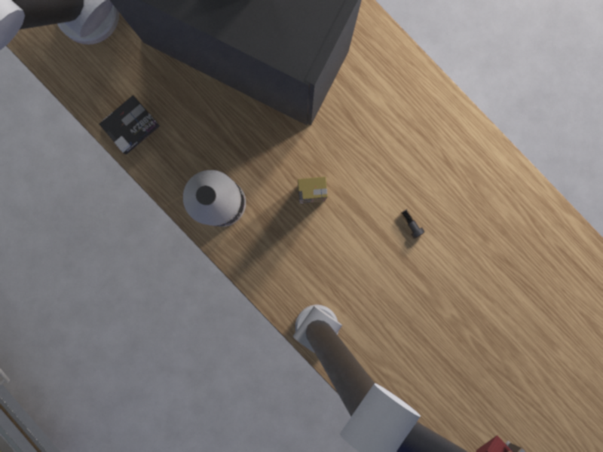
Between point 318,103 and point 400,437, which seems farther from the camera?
point 318,103

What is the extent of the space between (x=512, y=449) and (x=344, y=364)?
0.353 m

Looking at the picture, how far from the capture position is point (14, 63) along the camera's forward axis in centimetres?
275.9

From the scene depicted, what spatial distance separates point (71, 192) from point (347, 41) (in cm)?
138.6

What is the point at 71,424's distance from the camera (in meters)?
2.745

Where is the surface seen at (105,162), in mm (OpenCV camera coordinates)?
(-552, -179, 2756)

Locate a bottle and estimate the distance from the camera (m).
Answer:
(213, 199), 1.494 m

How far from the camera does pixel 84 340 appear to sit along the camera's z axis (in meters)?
2.749

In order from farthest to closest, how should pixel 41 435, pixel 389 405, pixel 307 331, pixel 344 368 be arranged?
pixel 41 435 > pixel 307 331 > pixel 344 368 > pixel 389 405

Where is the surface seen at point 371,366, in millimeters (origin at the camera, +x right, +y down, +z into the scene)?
(129, 258, 1801)

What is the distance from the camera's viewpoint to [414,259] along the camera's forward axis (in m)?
1.804

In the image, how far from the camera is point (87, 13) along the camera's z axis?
65.61 inches

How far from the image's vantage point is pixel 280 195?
1.805 m

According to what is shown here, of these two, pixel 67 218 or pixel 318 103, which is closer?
pixel 318 103

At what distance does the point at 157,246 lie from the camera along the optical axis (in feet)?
9.030

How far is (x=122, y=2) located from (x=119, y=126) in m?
0.372

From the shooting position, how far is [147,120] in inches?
70.04

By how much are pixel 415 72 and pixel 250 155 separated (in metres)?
0.341

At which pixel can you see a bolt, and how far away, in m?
(412, 224), 1.784 m
